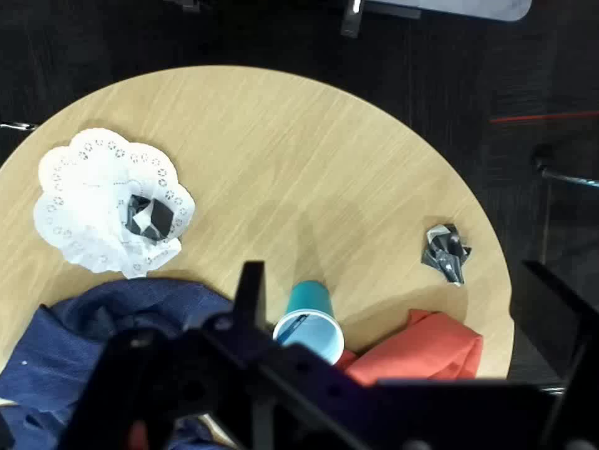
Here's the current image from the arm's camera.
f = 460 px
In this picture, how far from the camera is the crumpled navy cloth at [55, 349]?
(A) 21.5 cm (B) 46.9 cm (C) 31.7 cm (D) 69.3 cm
D
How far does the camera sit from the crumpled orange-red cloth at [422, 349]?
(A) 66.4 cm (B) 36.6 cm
A
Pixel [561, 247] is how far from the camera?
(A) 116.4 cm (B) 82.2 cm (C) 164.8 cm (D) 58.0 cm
C
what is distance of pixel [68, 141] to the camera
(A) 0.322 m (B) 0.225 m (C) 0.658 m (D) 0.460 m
C
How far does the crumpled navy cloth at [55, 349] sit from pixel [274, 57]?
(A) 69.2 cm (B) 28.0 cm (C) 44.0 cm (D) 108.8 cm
D
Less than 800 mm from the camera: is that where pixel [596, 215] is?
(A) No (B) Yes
A
